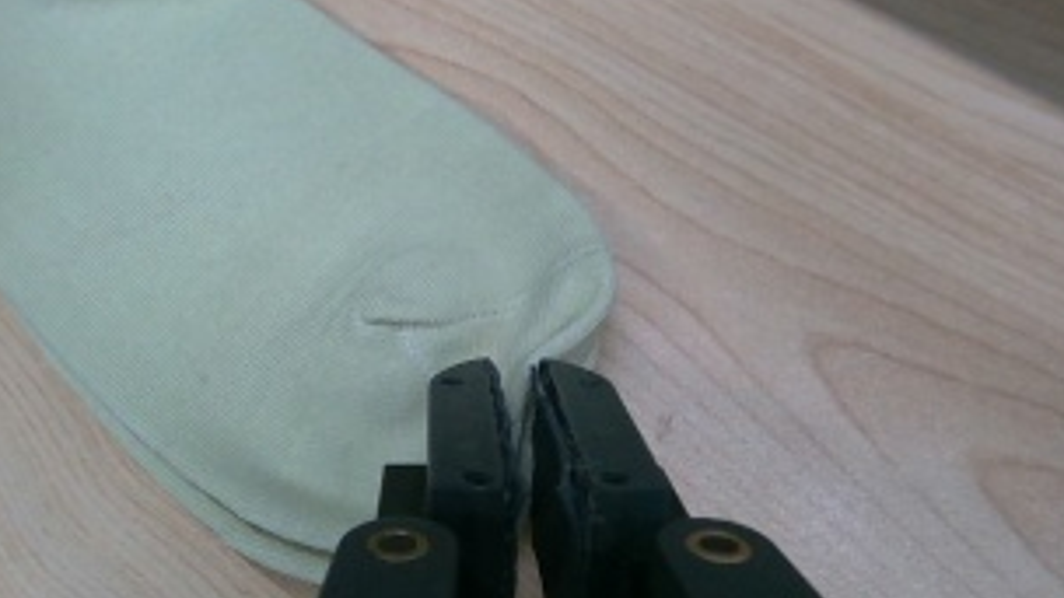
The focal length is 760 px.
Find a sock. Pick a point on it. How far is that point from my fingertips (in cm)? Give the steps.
Where the fingertips would meet: at (510, 418), depth ≈ 11.2 cm
Sock: at (264, 236), depth ≈ 12.2 cm
Forward = object depth − fingertip depth = 12.2 − 11.2 = 1.0 cm
Right of the fingertips ≈ -3.9 cm
Down from the fingertips ≈ -2.9 cm
Distance = √(forward² + right² + down²) = √(1.0² + (-3.9)² + (-2.9)²) = 5.0 cm
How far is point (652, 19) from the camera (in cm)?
13.7
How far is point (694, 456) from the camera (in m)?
0.117
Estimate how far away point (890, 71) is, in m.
0.128
